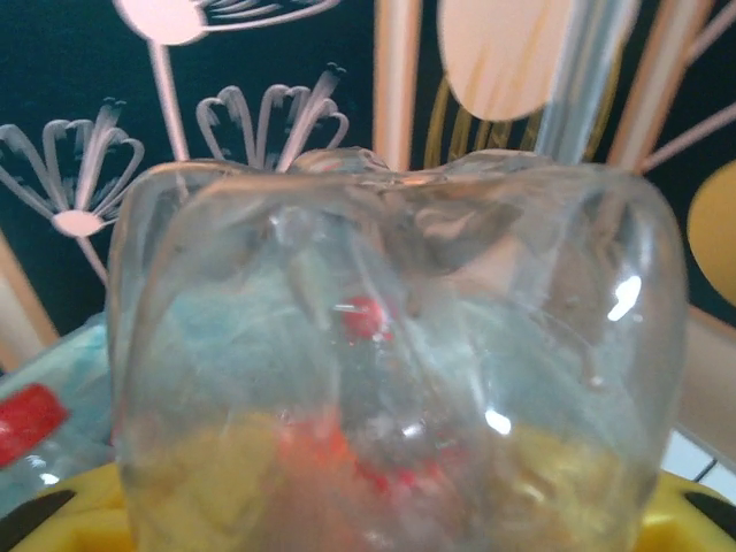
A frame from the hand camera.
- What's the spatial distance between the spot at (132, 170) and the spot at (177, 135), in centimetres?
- ~4.2 centimetres
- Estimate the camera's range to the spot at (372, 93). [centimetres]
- ~41.0 centimetres
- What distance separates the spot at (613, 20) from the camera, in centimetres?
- ~48.3 centimetres
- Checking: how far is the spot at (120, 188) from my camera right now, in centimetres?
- ~33.5 centimetres
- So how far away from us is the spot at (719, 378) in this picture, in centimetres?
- ~51.9 centimetres
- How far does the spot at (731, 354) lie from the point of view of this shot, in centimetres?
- ~50.1 centimetres
